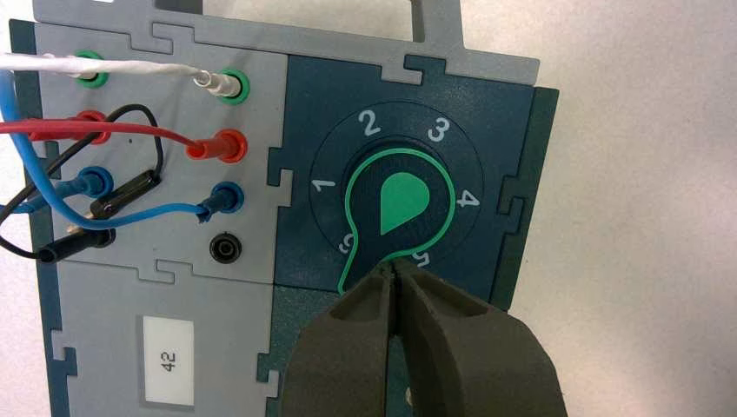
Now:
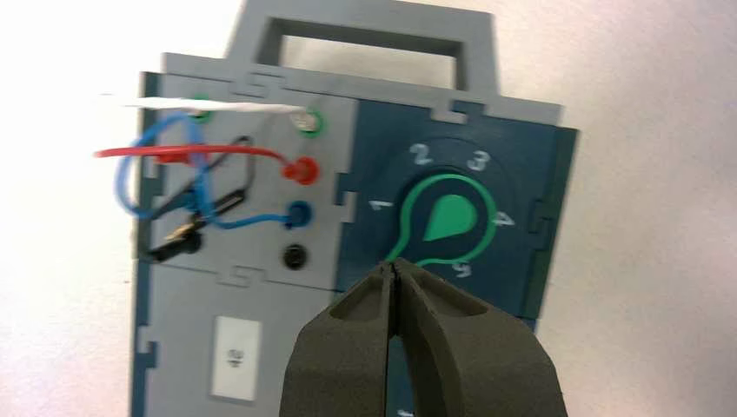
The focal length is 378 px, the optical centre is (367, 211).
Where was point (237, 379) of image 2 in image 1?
[173, 383]
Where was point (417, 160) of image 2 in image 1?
[365, 130]
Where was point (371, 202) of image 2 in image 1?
[312, 182]
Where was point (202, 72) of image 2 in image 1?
[89, 21]
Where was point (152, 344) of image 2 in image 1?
[68, 350]
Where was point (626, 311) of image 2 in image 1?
[604, 287]
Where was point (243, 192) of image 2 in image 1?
[156, 173]
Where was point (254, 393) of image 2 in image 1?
[193, 397]
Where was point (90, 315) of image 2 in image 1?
[20, 309]
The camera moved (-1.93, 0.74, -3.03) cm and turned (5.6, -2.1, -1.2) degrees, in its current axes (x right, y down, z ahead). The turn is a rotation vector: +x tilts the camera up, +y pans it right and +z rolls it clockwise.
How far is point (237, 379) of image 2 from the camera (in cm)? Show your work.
Same point in image 1: (173, 383)
Lens distortion: small
Corrected for the turn = (173, 383) rotated by (-5.6, 2.1, 1.2) degrees = (177, 422)
Parallax in x = 177 - 237 = -60 px
Pixels from centre = 177 - 367 = -190 px
Depth = (focal length · move right - pixels from centre · move ahead) / parallax = (378 · (-1.93) - (-190) · (-3.03)) / (-60) = (-729.54 - 575.7) / (-60) = -1305.24 / (-60) = 21.8 cm
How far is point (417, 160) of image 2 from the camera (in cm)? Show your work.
Same point in image 1: (365, 130)
Lens distortion: small
Corrected for the turn = (365, 130) rotated by (-5.6, 2.1, 1.2) degrees = (380, 168)
Parallax in x = 380 - 417 = -37 px
Pixels from centre = 380 - 367 = 13 px
Depth = (focal length · move right - pixels from centre · move ahead) / parallax = (378 · (-1.93) - 13 · (-3.03)) / (-37) = (-729.54 - (-39.39)) / (-37) = -690.15 / (-37) = 18.7 cm
